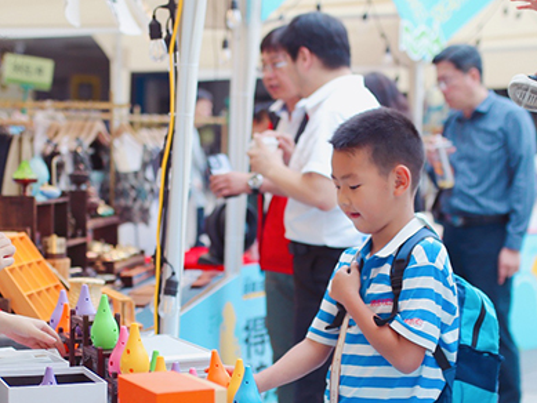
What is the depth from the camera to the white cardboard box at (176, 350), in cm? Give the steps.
Edge pixels: (142, 340), (208, 364)
Actual span across the view ≈ 17.7 cm
Apparent span = √((208 − 142)² + (364 − 340)²) = 70 px
Focal length ≈ 830 px
Distance from the camera = focal length × actual span ÷ apparent span = 830 × 17.7 ÷ 70 = 209.9 cm
